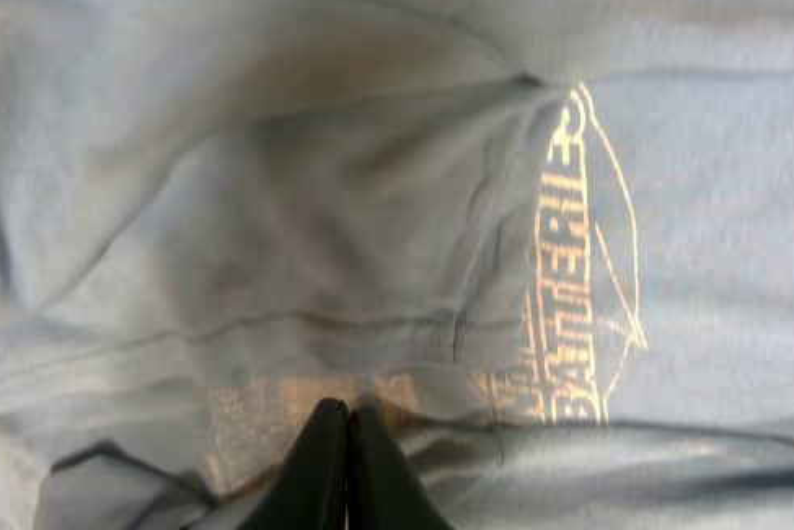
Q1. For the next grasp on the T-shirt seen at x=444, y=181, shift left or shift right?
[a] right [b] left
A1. a

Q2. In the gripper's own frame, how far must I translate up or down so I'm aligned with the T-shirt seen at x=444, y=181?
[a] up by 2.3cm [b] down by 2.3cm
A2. a

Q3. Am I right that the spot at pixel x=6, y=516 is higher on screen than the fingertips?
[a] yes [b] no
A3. b

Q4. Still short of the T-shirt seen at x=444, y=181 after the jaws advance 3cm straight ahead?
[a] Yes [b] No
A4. a

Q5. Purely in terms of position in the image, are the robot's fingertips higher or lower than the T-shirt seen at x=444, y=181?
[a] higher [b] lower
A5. b

